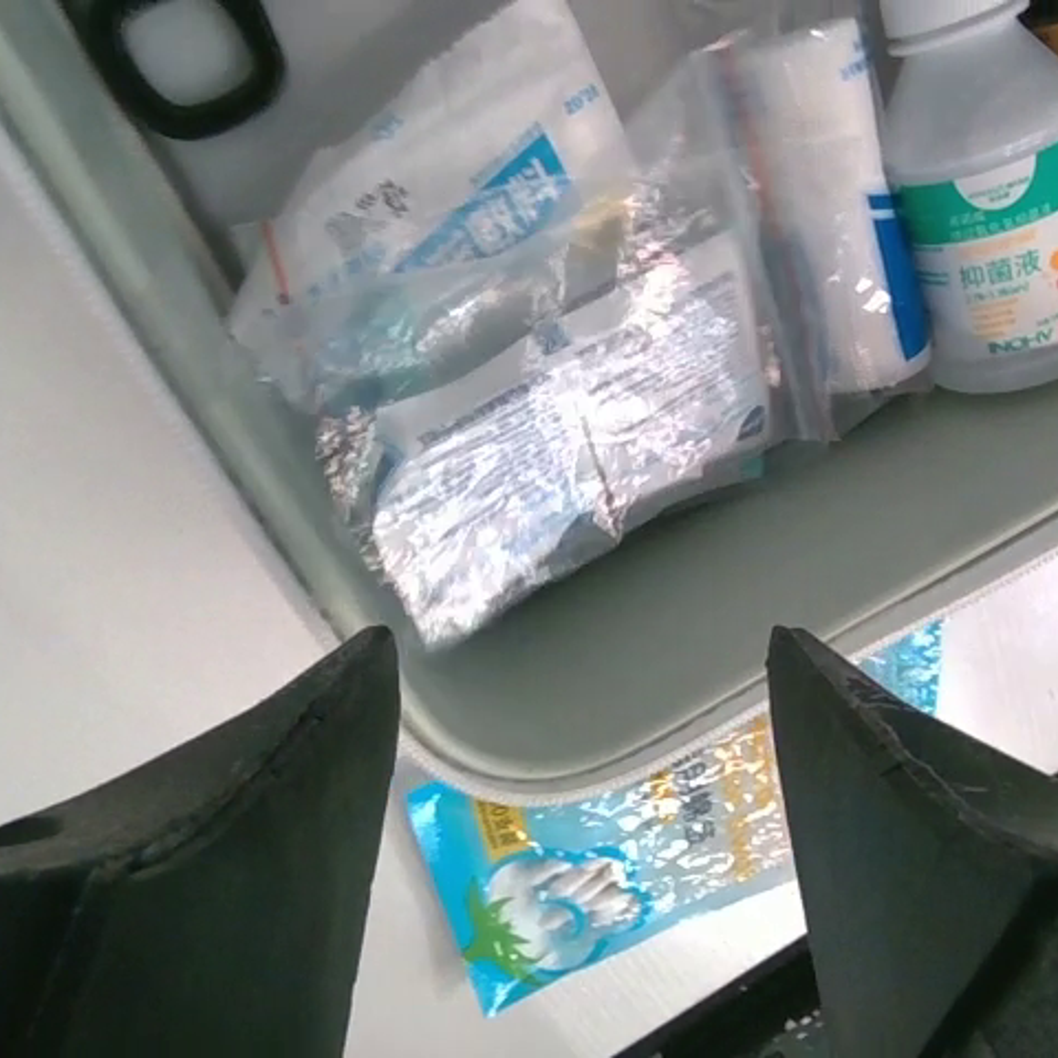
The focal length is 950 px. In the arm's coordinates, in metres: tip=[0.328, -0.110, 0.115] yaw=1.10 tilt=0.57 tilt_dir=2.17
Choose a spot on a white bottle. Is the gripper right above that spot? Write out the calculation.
White bottle: pixel (988, 148)
Going straight down, the gripper lands at: (499, 513)
Error right in the image: about 0.108 m
Error up in the image: about 0.072 m
Image right, in the arm's axes = (cos(yaw), sin(yaw)) = (cos(1.10), sin(1.10)) = (0.454, 0.891)
Image up, in the arm's axes = (-sin(yaw), cos(yaw)) = (-0.891, 0.454)
Move = error right * image right + error up * image up = 0.108 * (0.454, 0.891) + 0.072 * (-0.891, 0.454) = (-0.015, 0.129) m
New position = tip + move = (0.328, -0.110) + (-0.015, 0.129) = (0.313, 0.019) m
Distance to move = sqrt((-0.015)^2 + 0.129^2) = 0.130 m
Lined up (within 0.02 m)? 0.130 >= 0.02, so no
